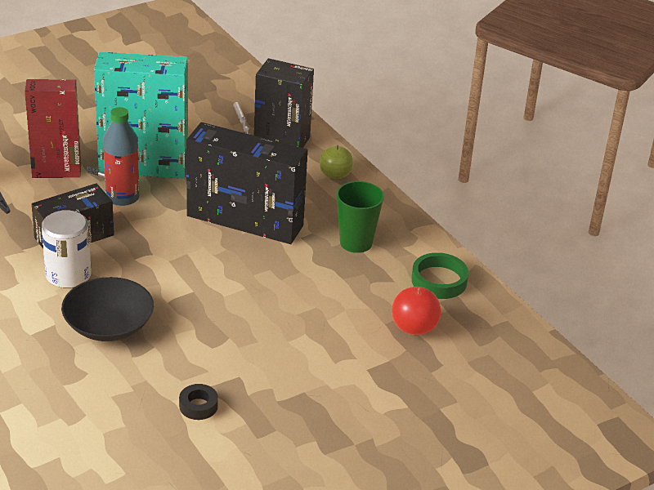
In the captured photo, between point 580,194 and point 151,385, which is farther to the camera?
point 580,194

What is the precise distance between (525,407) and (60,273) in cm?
77.2

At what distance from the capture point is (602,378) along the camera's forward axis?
226.7 cm

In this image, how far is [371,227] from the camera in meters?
2.451

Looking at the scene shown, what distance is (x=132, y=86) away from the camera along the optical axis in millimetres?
2509

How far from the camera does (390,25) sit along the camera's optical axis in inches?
176.28

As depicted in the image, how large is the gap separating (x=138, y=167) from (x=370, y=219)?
1.399 feet

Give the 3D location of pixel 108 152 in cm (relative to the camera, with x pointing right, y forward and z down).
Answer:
(-37.5, 249.0, -15.9)

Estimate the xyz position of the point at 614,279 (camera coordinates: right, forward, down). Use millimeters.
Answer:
(702, 3544, 85)

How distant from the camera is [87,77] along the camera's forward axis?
287.9 cm

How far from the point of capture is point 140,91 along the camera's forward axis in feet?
8.250

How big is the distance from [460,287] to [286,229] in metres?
0.315

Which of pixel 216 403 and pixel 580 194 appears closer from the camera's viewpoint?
pixel 216 403

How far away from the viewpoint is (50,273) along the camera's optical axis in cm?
235.4

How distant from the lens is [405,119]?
4060 millimetres

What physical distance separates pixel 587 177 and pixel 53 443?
7.058ft

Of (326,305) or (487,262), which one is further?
(487,262)
